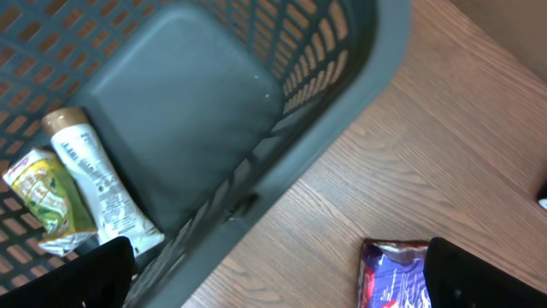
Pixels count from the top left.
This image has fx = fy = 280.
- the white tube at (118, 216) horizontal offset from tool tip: 19.5 cm left
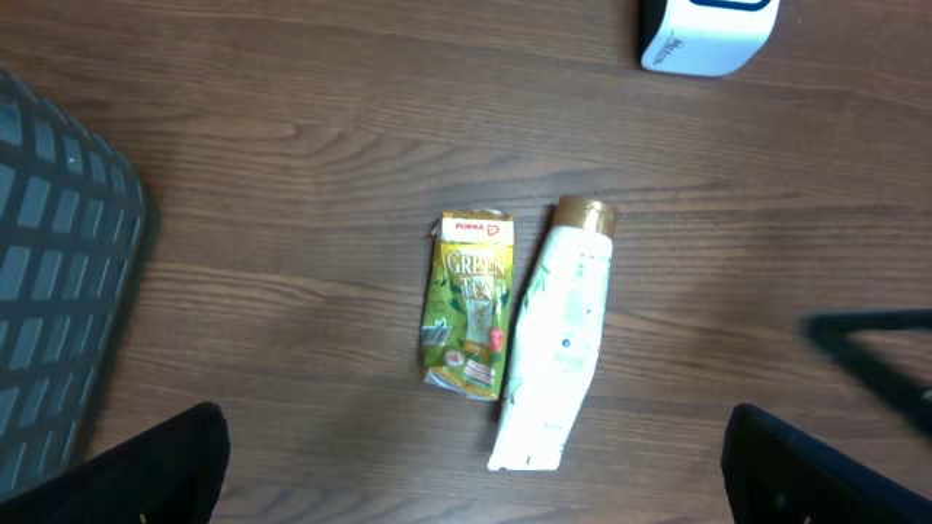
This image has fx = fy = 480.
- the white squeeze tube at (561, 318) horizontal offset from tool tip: 6.9 cm right
